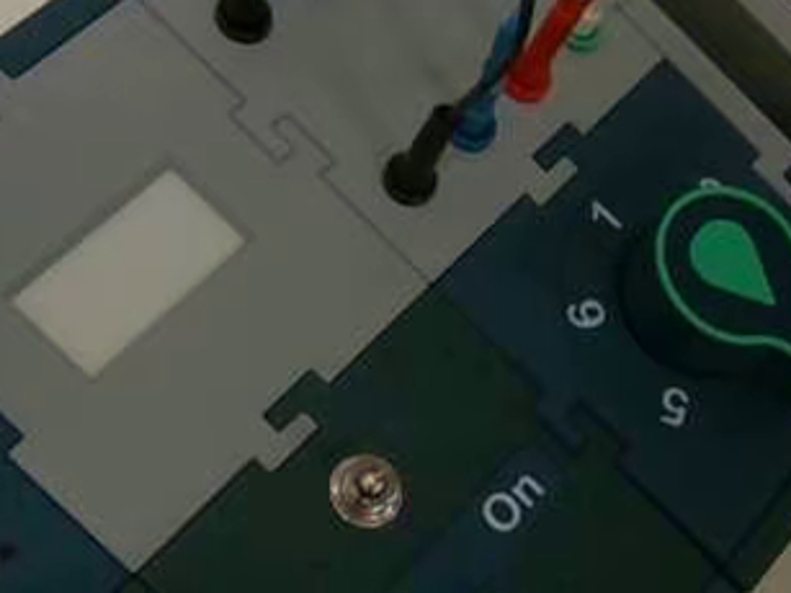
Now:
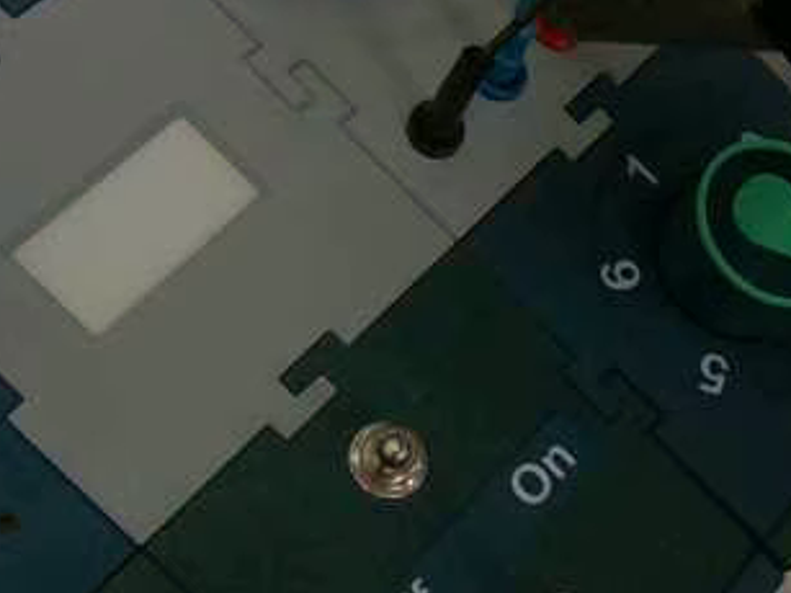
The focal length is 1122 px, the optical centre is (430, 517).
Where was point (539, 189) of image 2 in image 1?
[509, 234]
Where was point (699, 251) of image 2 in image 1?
[659, 292]
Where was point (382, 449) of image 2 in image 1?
[360, 481]
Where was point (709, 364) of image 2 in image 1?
[671, 398]
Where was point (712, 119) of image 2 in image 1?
[672, 165]
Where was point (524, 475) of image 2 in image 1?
[495, 504]
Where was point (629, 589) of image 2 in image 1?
out of view
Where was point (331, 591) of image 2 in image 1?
out of view
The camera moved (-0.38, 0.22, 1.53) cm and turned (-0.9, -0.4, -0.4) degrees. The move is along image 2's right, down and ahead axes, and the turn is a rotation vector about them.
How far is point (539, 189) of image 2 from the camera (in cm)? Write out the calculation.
In image 1: (509, 234)
Lens distortion: small
Corrected for the turn = (509, 234) rotated by (0.9, 0.4, 0.4) degrees = (519, 216)
Shift in y = 216 - 189 = 27 px
Pixels from centre = 216 - 517 = -301 px
Depth = (focal length · move down - pixels from centre · move ahead) / shift = (1122 · 0.22 - (-301) · 1.53) / 27 = (246.84 - (-460.53)) / 27 = 707.37 / 27 = 26.2 cm
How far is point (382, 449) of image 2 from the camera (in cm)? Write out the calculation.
In image 1: (360, 481)
Lens distortion: small
Corrected for the turn = (360, 481) rotated by (0.9, 0.4, 0.4) degrees = (368, 463)
Shift in x = 368 - 382 = -14 px
Pixels from centre = 368 - 430 = -62 px
Depth = (focal length · move right - pixels from centre · move ahead) / shift = (1122 · (-0.38) - (-62) · 1.53) / (-14) = (-426.36 - (-94.86)) / (-14) = -331.5 / (-14) = 23.7 cm
